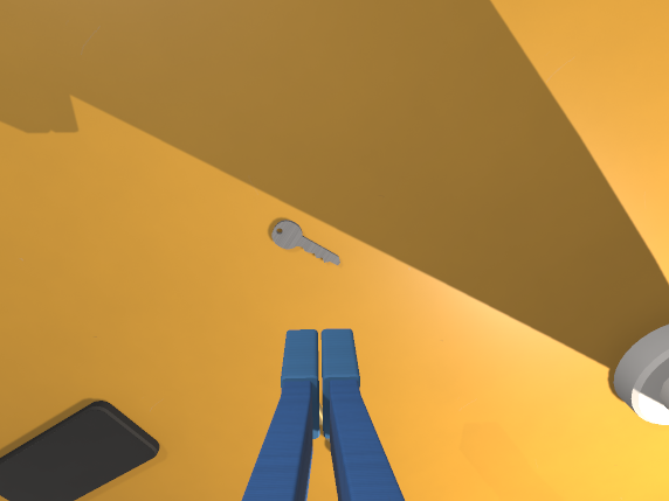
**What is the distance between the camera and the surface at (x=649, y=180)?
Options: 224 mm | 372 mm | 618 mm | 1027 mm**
224 mm

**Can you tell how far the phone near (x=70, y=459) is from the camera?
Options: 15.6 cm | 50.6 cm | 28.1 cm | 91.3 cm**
28.1 cm

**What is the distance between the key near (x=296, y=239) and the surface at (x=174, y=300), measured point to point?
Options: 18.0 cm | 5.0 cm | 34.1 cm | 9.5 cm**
9.5 cm

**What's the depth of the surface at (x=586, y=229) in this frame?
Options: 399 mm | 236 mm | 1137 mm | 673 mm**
236 mm

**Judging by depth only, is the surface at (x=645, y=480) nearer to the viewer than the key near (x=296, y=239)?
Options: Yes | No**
No

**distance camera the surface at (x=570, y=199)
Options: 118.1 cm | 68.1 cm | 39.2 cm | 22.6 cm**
22.6 cm

